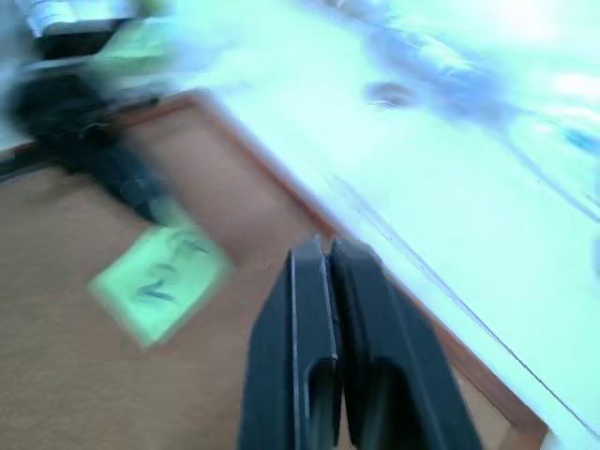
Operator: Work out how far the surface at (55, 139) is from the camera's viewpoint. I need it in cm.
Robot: 20.5 centimeters
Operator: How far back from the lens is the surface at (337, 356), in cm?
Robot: 6.1 centimeters
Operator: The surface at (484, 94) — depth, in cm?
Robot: 41.2 centimeters
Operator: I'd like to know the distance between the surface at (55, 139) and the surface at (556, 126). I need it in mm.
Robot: 432 millimeters
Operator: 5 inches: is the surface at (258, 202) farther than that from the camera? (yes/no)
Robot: yes
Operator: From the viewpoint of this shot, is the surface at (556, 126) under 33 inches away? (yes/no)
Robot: yes
